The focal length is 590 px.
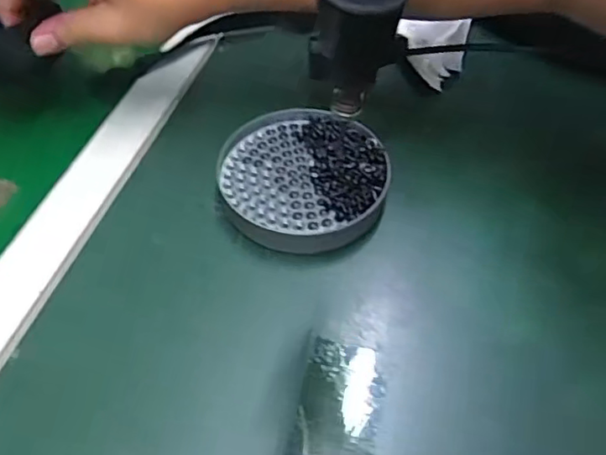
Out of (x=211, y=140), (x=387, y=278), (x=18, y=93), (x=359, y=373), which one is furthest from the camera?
(x=18, y=93)

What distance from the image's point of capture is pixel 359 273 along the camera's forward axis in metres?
0.360

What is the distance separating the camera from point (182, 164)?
1.376 ft

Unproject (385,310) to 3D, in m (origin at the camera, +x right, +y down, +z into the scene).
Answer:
(0.049, 0.049, 0.345)

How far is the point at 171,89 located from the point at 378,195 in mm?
199

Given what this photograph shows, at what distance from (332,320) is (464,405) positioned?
0.085 m

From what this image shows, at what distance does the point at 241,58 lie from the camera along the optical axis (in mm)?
499

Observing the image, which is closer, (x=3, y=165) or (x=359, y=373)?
(x=359, y=373)

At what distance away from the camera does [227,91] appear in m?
0.474

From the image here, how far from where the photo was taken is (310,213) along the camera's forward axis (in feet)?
1.242

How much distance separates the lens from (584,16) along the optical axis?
337mm

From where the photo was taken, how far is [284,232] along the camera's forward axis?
1.215 ft

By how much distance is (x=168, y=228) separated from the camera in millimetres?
390

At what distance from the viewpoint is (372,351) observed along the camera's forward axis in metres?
0.328

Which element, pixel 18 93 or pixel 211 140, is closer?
pixel 211 140

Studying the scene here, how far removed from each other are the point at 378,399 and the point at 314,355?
42 mm

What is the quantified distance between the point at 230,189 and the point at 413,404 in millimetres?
180

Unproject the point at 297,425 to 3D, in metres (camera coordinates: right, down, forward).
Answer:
(-0.003, 0.102, 0.304)

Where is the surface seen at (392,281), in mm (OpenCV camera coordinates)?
(54, 33, 356)

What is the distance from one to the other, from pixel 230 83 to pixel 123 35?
0.362 ft

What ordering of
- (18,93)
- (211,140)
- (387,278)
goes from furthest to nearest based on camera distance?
1. (18,93)
2. (211,140)
3. (387,278)

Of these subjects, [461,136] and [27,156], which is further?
[27,156]
